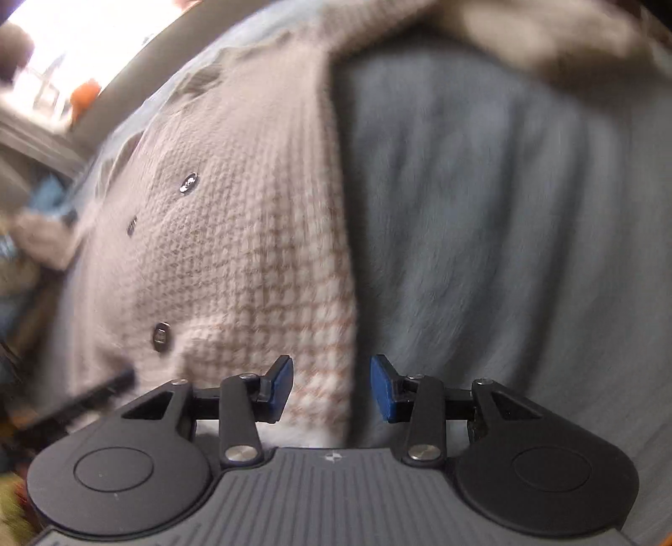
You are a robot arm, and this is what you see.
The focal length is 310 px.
Is the surface at (285, 243) less than 5 inches from the camera? Write 1 for yes and 0 for no.
0
Distance of the surface at (118, 326) from the lens, in inches? Leave out the unit.
12.4
Would you say the surface at (179, 100) or the surface at (172, 38) is farther from the camera?
surface at (172, 38)
